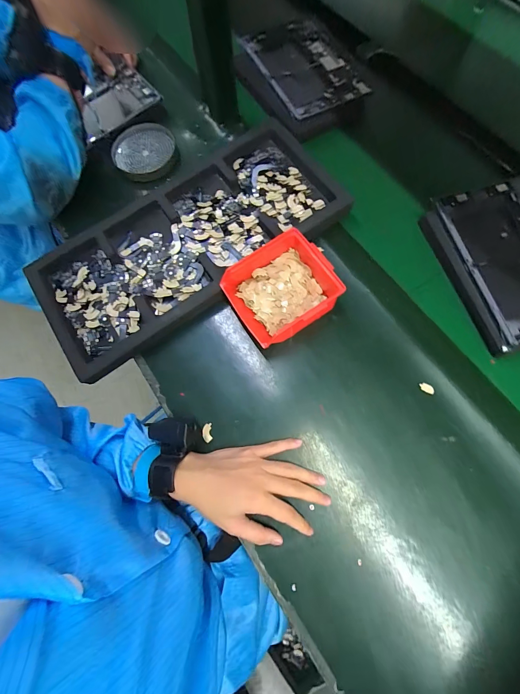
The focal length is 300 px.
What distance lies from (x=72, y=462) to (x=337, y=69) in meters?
0.765

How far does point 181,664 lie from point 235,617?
206 millimetres

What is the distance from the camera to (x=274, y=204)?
484 mm

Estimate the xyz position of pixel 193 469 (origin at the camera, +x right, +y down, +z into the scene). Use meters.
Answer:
(-0.081, 0.149, 0.360)

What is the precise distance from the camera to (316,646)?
34.2 centimetres

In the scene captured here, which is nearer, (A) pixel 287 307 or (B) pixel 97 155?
(A) pixel 287 307

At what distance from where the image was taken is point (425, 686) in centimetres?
32.1

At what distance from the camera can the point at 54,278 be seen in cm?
47.2

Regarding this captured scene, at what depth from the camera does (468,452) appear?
14.91 inches

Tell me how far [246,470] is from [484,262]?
44.9 cm

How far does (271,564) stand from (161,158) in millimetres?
668

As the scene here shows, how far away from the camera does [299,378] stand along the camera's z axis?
438 millimetres

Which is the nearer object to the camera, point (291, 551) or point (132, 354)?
point (291, 551)

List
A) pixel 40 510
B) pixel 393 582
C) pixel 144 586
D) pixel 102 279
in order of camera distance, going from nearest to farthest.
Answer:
1. pixel 40 510
2. pixel 144 586
3. pixel 393 582
4. pixel 102 279

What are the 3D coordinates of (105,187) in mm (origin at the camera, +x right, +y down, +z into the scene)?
(-274, -283, 523)

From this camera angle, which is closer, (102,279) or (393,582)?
(393,582)

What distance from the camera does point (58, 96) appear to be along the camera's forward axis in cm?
43.6

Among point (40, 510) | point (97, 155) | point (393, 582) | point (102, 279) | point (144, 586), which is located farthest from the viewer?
point (97, 155)

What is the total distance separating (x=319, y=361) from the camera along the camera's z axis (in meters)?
0.440

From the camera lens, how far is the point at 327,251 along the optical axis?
0.471 metres

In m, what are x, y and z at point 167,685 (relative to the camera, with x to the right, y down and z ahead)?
(-0.071, 0.260, 0.227)

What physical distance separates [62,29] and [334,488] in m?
0.782

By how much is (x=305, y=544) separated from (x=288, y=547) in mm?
23
